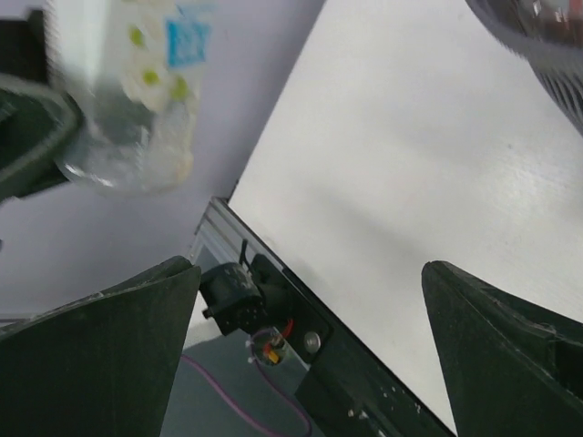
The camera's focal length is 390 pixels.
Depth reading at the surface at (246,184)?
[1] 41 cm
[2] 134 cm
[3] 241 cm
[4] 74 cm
4

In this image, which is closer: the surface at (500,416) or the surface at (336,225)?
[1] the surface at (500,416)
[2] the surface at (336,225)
1

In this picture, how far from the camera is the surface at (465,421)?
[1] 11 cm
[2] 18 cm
1

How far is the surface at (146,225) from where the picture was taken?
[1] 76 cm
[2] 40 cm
1

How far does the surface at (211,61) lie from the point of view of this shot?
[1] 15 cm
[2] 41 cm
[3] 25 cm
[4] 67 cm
4

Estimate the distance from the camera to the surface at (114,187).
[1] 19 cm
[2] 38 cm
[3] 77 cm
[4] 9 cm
1

